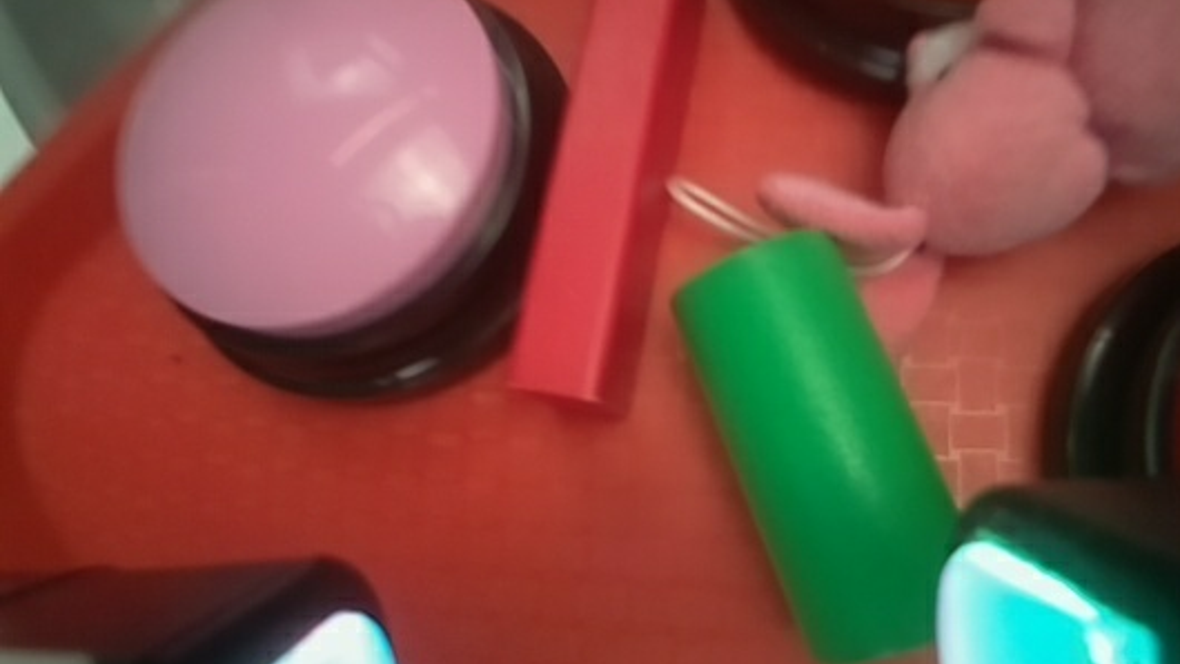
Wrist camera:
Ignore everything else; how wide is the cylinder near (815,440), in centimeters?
~2.7 cm.
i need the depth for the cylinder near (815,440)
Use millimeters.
~102 mm.
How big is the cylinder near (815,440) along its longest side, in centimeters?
~5.9 cm.
